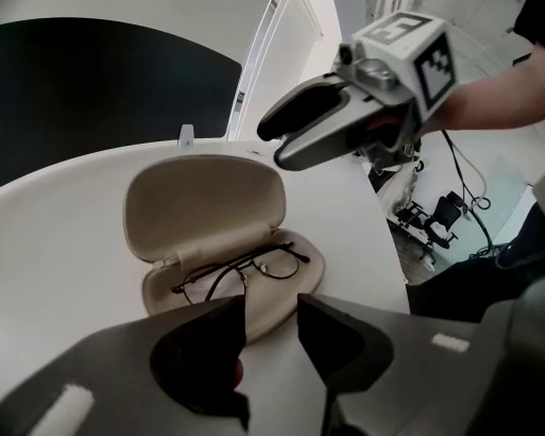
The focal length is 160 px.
less depth (the spot at pixel x=174, y=185 vs the spot at pixel x=404, y=311):
The spot at pixel x=174, y=185.
less depth (the spot at pixel x=130, y=174 vs the spot at pixel x=192, y=235):
The spot at pixel x=192, y=235.
less depth (the spot at pixel x=255, y=215 vs the spot at pixel x=398, y=229):
The spot at pixel x=255, y=215.
